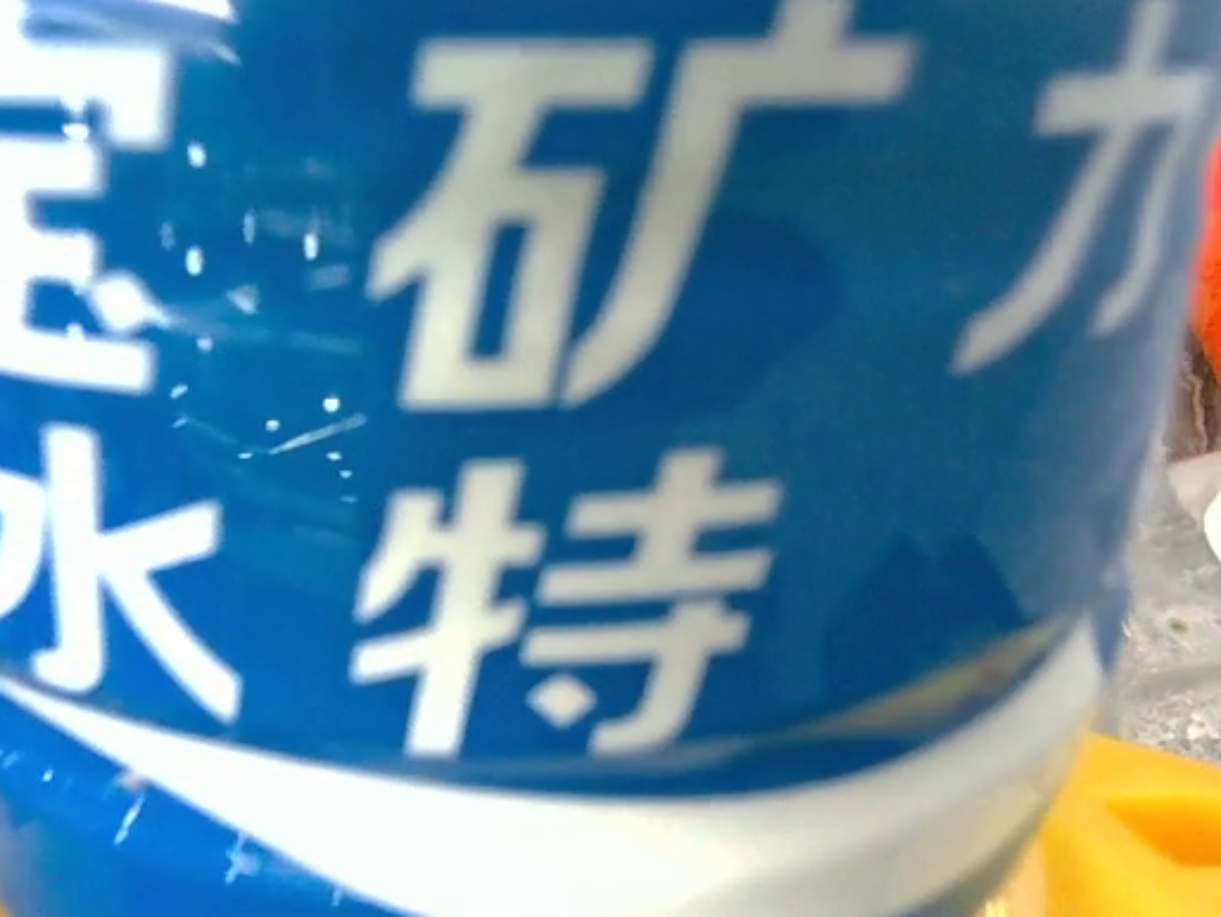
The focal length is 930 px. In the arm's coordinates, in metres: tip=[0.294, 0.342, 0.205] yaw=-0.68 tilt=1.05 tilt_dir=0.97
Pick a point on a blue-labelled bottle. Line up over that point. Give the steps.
Blue-labelled bottle: at (507, 333)
Going straight down, the gripper lands at: (533, 751)
Offset right in the picture ~ 0.006 m (measured in the arm's xy plane; from this camera angle, the point appears left of the landing spot)
Offset up in the picture ~ 0.006 m
Picture right, in the arm's axes = (cos(yaw), sin(yaw)) = (cos(-0.68), sin(-0.68)) = (0.778, -0.629)
Picture up, in the arm's axes = (-sin(yaw), cos(yaw)) = (0.629, 0.778)
Move = offset right * picture right + offset up * picture up = 0.006 * (0.778, -0.629) + 0.006 * (0.629, 0.778) = (0.008, 0.001) m
Goal = tip + move = (0.294, 0.342) + (0.008, 0.001) = (0.302, 0.343) m
Distance to move = sqrt(0.008**2 + 0.001**2) = 0.008 m
Lined up already (within 0.02 m)? 0.008 < 0.02, so yes
